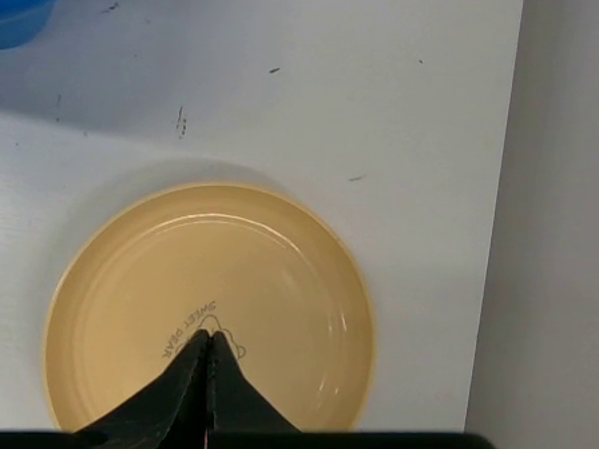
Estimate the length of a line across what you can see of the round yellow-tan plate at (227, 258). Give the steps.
Physical size ~ 19.3 cm
Edges: (51, 307), (369, 305)
Size in the image = sqrt((369 - 51)**2 + (307 - 305)**2) = 318 px
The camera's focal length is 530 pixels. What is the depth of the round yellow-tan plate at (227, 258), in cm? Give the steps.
Depth = focal length * physical size / size in the image = 530 * 19.3 / 318 = 32.2 cm
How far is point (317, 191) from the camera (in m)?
0.338
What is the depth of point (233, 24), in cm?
31.6
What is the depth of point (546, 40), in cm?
36.8
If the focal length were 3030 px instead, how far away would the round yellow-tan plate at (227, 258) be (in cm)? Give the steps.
Depth = focal length * physical size / size in the image = 3030 * 19.3 / 318 = 183.9 cm
